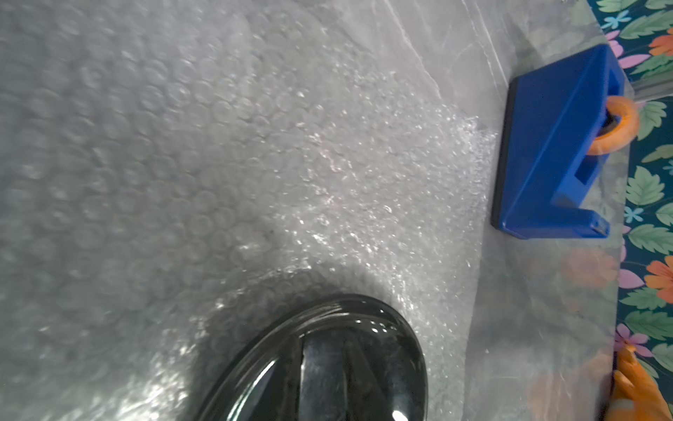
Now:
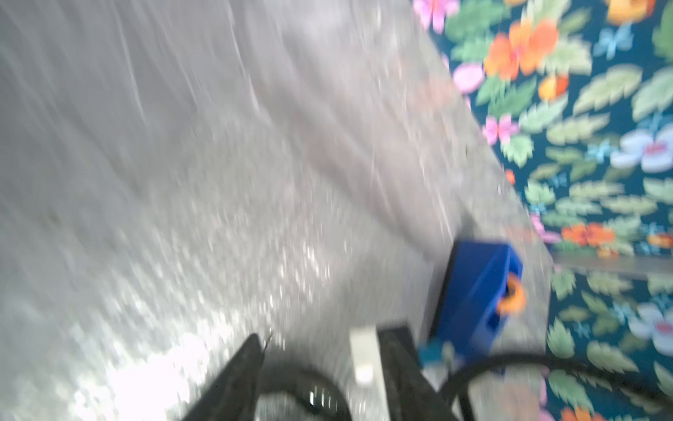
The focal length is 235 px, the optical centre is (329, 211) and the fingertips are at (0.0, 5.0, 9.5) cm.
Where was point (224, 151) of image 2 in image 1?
out of view
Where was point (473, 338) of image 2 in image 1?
[558, 193]
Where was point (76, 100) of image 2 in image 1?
out of view
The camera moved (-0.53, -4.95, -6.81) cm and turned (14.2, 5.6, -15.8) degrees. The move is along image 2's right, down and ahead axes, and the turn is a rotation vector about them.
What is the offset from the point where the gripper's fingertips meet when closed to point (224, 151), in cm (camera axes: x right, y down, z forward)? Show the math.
In image 1: out of view, so can't triangulate
Depth ~ 17.0 cm
Right of the camera ~ -7.6 cm
Down from the camera ~ -4.0 cm
Offset = (right, down, depth) - fingertips = (-7.6, -4.0, 17.0) - (0.0, 5.0, 9.5) = (-7.6, -9.0, 7.5) cm
Would the fingertips close on that exact spot? no
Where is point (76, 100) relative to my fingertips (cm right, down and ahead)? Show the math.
In image 1: out of view, so can't triangulate
Depth ~ 13.0 cm
Right of the camera ~ -14.0 cm
Down from the camera ~ -5.7 cm
Offset = (right, down, depth) - fingertips = (-14.0, -5.7, 13.0) - (0.0, 5.0, 9.5) = (-14.0, -10.7, 3.5) cm
Would the fingertips close on that exact spot? no
